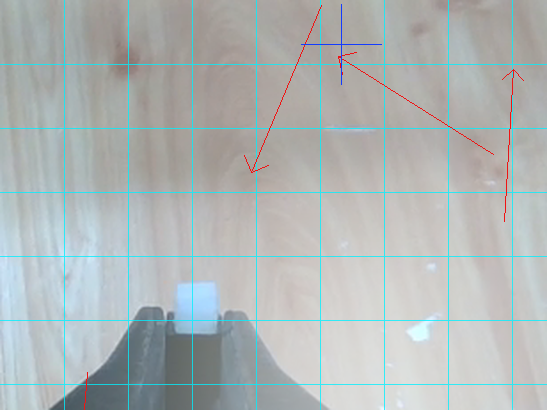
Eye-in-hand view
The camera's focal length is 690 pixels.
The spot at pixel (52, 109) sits 29.1 cm from the camera.
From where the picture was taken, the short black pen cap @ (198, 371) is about 14.1 cm away.
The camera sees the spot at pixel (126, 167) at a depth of 29.1 cm.
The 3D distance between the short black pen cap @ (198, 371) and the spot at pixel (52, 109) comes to 18.6 cm.
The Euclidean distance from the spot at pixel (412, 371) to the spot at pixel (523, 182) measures 10.5 cm.
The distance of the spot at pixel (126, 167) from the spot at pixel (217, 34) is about 7.7 cm.
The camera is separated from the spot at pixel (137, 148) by 29.5 cm.
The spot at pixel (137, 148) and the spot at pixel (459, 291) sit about 15.2 cm from each other.
